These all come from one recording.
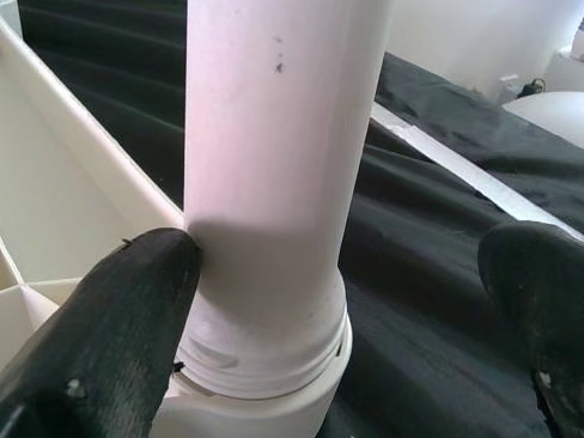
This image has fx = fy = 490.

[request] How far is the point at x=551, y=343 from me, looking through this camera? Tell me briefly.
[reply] The camera is 7.4 centimeters from the point at x=551, y=343.
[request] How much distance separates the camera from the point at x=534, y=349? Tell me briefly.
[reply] Maybe 8.0 centimeters.
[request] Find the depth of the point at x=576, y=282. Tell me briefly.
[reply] Depth: 7.2 centimeters.
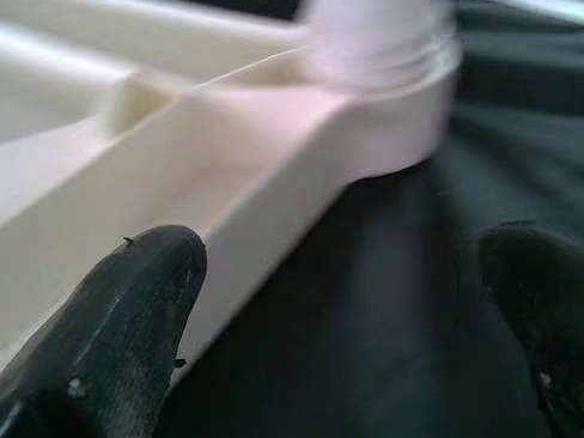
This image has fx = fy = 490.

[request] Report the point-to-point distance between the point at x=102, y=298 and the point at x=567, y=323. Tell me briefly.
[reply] Around 6.9 centimeters.
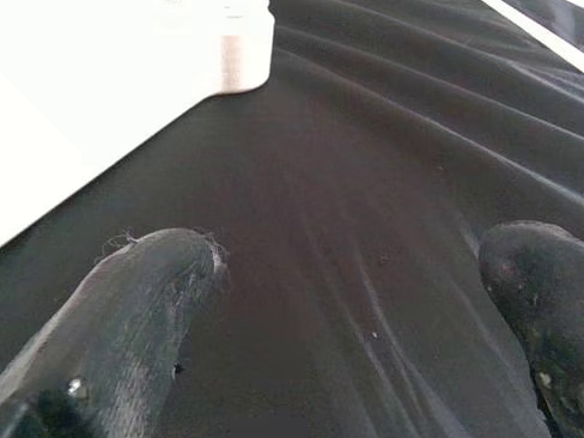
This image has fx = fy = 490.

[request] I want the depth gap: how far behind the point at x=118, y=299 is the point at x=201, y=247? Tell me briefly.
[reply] Just about 2.3 centimeters.
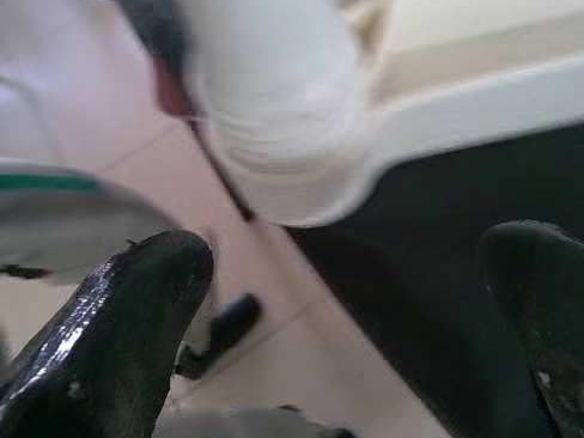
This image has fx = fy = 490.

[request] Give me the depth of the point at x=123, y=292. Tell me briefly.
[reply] That's 7.3 centimeters.
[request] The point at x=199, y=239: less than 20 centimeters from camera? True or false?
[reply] true
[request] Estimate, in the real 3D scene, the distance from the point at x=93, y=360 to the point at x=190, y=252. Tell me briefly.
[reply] It's about 3.2 centimeters.
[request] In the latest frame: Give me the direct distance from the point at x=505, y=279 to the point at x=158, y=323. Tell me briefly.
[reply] They're about 6.3 centimeters apart.
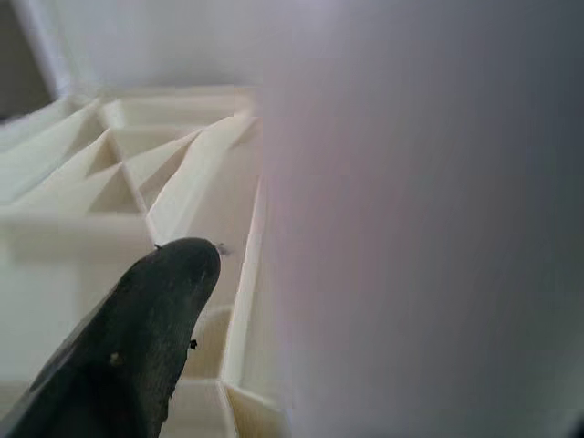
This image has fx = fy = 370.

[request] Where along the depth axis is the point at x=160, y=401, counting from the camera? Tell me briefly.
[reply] It's roughly 6.5 centimeters from the lens.
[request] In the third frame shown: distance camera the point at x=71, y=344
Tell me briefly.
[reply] Close to 6.1 centimeters.
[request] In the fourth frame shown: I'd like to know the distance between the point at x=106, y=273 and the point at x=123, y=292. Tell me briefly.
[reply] Approximately 0.5 centimeters.
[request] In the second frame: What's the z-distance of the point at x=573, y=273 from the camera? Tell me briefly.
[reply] Its depth is about 7.2 centimeters.
